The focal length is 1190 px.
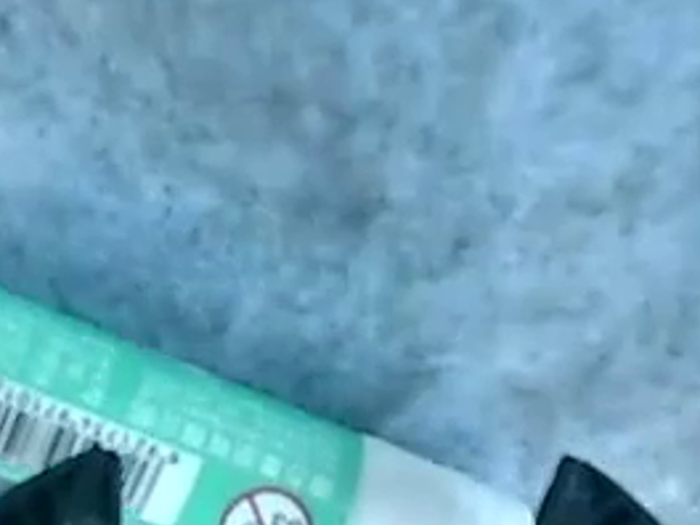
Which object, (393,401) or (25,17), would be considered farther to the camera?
(393,401)

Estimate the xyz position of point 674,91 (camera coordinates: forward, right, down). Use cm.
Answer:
(12.9, 3.3, -1.8)

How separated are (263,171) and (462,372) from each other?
35 mm

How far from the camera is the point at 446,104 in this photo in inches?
5.09

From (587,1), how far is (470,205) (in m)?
0.025

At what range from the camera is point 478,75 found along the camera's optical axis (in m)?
0.128

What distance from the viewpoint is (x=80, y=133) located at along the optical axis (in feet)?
0.427

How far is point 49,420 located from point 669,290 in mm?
71

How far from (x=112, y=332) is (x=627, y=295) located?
0.195ft

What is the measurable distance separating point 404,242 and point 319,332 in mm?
15

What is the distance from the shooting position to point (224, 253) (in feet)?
0.450

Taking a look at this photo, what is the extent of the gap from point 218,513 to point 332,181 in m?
0.039

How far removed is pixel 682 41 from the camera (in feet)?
0.416

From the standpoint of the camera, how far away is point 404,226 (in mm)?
136

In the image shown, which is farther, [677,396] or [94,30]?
[677,396]

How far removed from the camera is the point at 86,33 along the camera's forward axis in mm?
125

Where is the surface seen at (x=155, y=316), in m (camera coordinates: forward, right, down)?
(0.141, -0.023, 0.007)

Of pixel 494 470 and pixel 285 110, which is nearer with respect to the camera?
pixel 285 110

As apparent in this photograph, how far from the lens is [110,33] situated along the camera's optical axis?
125 millimetres

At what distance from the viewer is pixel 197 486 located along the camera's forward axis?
131 millimetres

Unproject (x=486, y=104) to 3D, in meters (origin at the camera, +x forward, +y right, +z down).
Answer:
(0.129, 0.014, -0.017)
